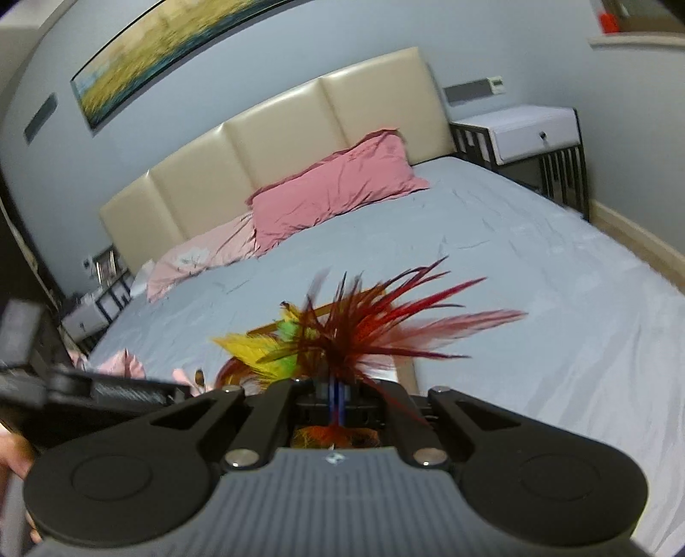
Is the bed at x=535, y=257 in excess of 100 centimeters from the lens? Write 'None' for anything that's not in the picture.
no
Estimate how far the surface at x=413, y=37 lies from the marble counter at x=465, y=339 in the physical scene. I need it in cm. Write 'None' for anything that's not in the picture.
None
